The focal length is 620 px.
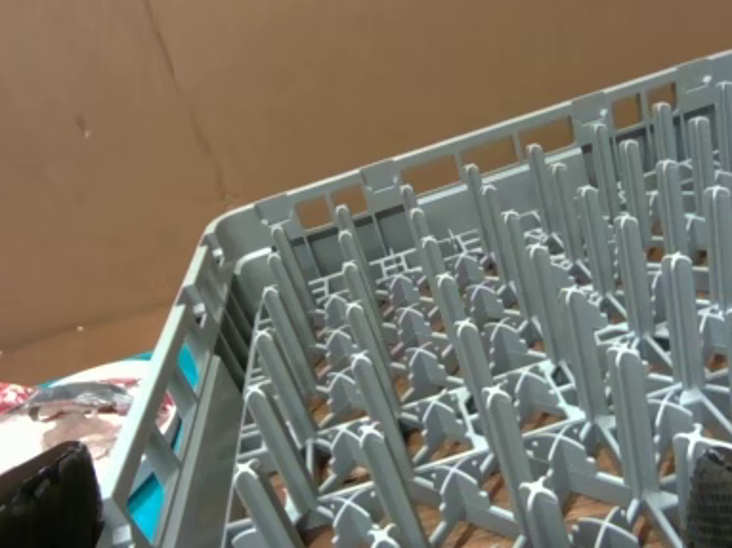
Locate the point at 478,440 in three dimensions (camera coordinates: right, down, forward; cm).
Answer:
(6.1, 8.9, 33.5)

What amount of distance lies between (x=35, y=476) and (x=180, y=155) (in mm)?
559

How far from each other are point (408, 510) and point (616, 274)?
0.243 metres

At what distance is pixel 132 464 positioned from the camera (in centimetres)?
27.5

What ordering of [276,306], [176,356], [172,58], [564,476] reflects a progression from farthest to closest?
[172,58] > [276,306] > [176,356] > [564,476]

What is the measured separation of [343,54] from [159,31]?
0.539 feet

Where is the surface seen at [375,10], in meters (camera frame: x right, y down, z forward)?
(0.009, -0.235, 0.543)

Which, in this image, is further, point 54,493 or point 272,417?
point 272,417

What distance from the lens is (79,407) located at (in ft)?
1.336

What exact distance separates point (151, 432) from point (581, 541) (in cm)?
20.0

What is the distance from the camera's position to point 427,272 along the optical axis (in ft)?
1.597

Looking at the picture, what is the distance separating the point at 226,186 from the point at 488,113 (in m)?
0.266

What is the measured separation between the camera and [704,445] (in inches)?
7.62

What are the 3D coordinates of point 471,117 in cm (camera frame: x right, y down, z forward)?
(10.1, -15.1, 58.7)

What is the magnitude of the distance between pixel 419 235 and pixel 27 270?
0.427 meters

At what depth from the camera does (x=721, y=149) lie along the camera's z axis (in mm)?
504

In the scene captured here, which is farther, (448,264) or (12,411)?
(448,264)

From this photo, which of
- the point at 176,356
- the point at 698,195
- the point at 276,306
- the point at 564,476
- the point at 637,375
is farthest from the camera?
the point at 698,195

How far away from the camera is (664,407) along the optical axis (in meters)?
0.291

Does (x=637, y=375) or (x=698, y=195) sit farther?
(x=698, y=195)

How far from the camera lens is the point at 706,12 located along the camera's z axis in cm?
54.1

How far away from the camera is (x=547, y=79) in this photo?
57.0cm

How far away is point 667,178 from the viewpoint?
38.3 centimetres
